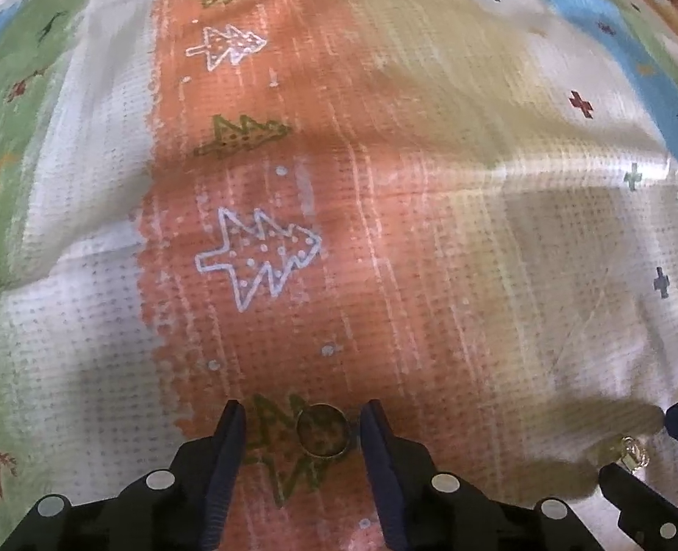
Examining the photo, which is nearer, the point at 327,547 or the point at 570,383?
the point at 327,547

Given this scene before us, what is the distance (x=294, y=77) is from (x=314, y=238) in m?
0.088

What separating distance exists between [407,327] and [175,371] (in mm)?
80

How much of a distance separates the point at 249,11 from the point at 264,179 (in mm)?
133

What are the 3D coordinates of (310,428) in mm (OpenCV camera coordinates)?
(-9, 49, 113)

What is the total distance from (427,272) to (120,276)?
0.357ft

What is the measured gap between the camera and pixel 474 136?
14.7cm

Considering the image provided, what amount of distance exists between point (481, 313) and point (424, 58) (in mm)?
131

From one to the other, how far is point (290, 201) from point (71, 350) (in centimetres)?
9.6

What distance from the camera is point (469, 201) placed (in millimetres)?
141

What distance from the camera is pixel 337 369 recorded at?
0.120 meters

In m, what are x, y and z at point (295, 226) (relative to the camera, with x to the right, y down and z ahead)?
(-0.015, -0.017, 0.129)

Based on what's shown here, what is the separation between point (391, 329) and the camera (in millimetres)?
126

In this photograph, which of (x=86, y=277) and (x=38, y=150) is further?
(x=38, y=150)

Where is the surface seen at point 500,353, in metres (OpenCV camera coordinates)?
(0.059, 0.027, 0.126)

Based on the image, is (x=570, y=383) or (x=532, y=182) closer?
(x=570, y=383)

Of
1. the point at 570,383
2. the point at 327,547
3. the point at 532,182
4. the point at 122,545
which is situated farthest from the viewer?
the point at 532,182

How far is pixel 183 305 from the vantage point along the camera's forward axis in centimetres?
11.8

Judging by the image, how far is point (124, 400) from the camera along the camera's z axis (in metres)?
0.107

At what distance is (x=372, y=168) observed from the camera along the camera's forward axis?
0.436 feet

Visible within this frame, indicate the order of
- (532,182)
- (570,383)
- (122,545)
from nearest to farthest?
(122,545) → (570,383) → (532,182)

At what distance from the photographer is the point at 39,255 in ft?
0.385

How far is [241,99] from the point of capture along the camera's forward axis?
15.6 centimetres
